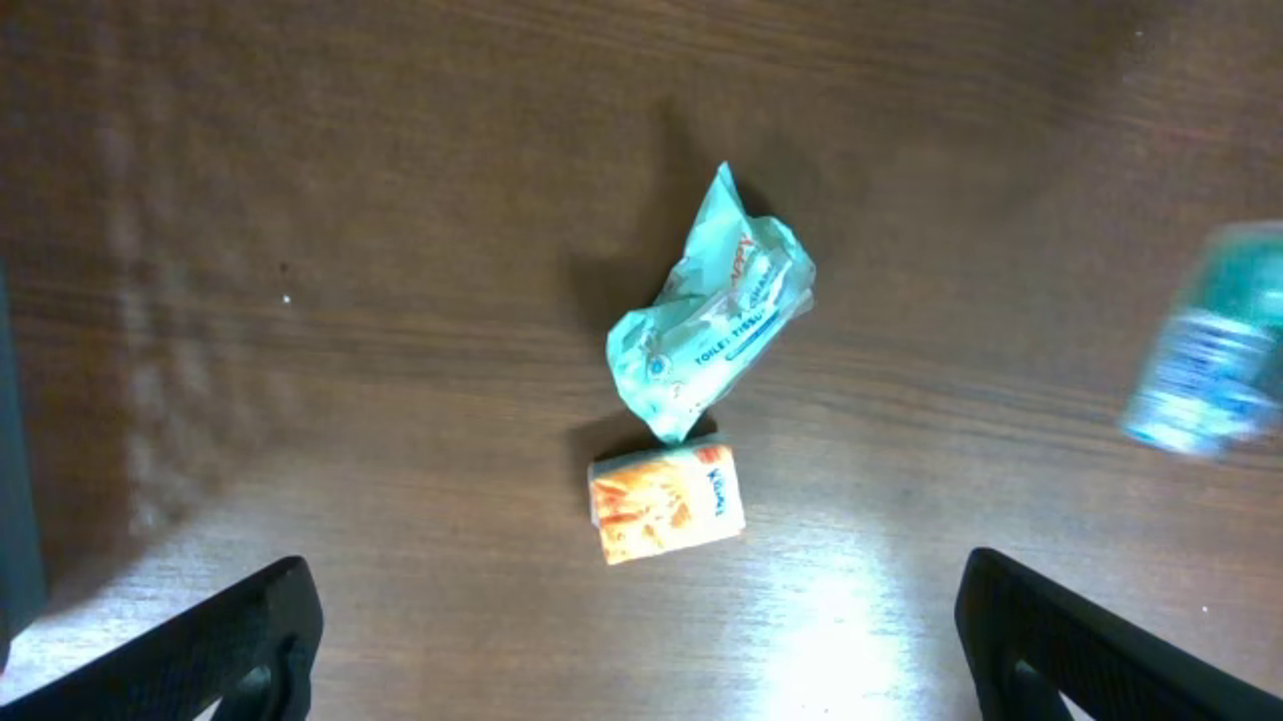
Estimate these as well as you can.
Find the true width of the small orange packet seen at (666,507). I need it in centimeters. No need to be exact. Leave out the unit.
8
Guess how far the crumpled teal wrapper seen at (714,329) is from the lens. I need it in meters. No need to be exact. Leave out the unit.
0.29
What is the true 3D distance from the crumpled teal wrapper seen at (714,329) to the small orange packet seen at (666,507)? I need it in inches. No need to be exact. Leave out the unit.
4
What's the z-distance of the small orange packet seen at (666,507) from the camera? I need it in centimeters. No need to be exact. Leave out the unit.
33
